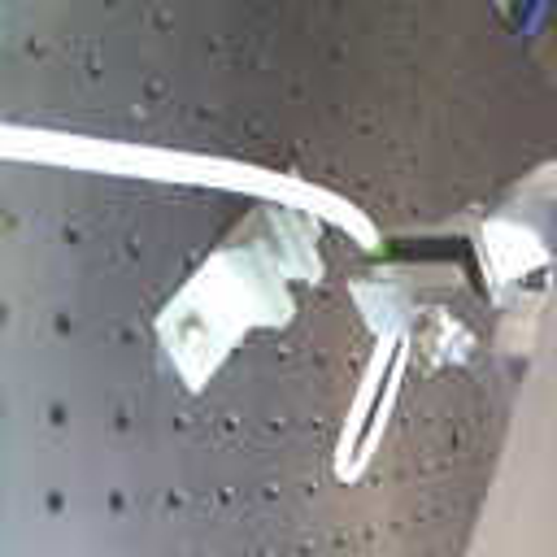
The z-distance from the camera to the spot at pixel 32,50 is 14.8 cm.
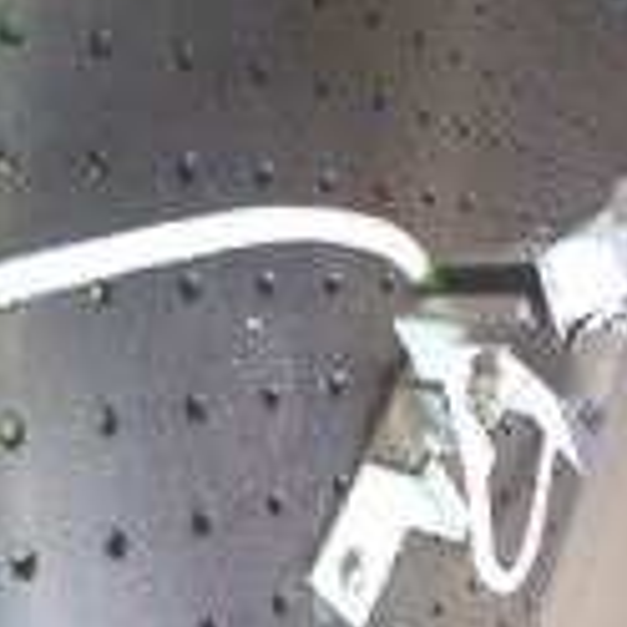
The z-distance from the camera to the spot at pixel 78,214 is 12.2 cm.
